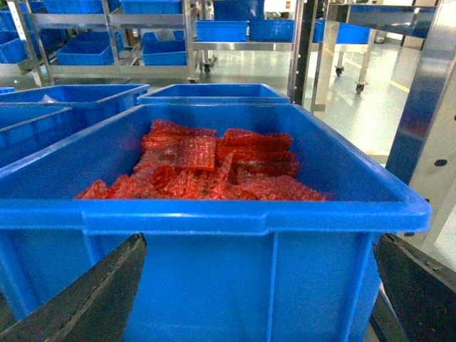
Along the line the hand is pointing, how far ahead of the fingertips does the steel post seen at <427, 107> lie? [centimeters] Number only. 19.8
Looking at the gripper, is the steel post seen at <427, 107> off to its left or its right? right
